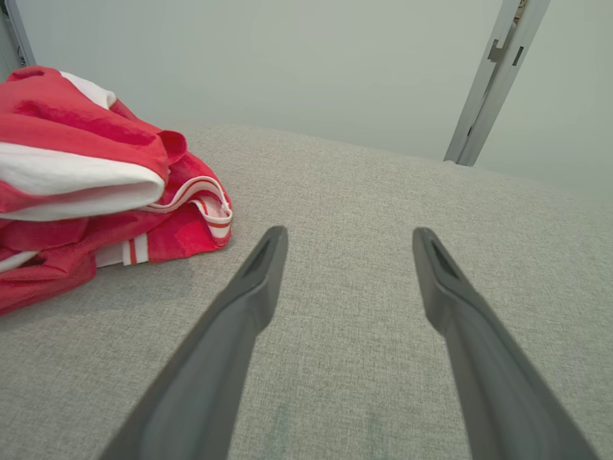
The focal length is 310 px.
- Which one is less deep in the scene, the pale wall at pixel [315, 64] or pixel [389, 160]?
Options: pixel [389, 160] | the pale wall at pixel [315, 64]
- pixel [389, 160]
- Say the depth of the grey post at pixel [494, 84].
Options: 22.0 in | 115.5 in | 66.5 in | 38.2 in
- 22.0 in
- Please determine whether the crumpled garment at pixel [59, 191] is closer to the camera than pixel [315, 378].
Options: No | Yes
- Yes
- Please identify which of pixel [147, 193] and pixel [454, 317] is nearest the camera.
Options: pixel [147, 193] | pixel [454, 317]
- pixel [454, 317]
